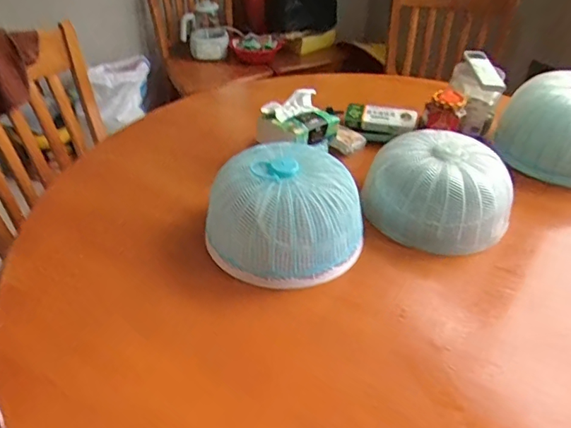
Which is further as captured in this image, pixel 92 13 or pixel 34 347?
pixel 92 13

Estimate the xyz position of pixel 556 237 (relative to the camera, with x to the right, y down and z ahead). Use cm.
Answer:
(50.2, 4.4, 88.7)

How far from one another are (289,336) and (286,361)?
3.4 cm

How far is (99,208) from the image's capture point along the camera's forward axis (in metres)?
0.816

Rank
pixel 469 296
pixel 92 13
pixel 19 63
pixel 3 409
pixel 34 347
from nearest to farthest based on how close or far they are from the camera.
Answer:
pixel 3 409, pixel 34 347, pixel 469 296, pixel 19 63, pixel 92 13

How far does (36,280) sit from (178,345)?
25.1 centimetres

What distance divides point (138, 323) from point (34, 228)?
0.283m

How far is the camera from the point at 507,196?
2.396ft

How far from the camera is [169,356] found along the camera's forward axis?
0.598m

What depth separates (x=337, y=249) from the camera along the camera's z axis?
689 mm

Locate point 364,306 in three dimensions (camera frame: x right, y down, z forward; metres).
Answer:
(0.110, 0.129, 0.669)

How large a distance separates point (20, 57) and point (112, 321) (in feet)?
2.362

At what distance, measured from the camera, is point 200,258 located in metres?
0.738

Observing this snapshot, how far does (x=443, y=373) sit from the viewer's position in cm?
59.3

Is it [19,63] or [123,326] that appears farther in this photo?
[19,63]

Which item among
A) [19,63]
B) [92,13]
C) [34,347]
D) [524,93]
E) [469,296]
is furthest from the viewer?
[92,13]

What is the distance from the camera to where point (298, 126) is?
0.852 m

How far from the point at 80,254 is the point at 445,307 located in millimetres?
549

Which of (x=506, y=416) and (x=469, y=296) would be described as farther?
(x=469, y=296)

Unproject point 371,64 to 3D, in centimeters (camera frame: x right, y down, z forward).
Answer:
(37.7, -65.6, 210.3)

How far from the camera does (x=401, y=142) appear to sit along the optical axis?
79.2 cm

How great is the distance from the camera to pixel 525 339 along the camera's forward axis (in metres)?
0.654

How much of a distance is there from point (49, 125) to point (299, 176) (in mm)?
777
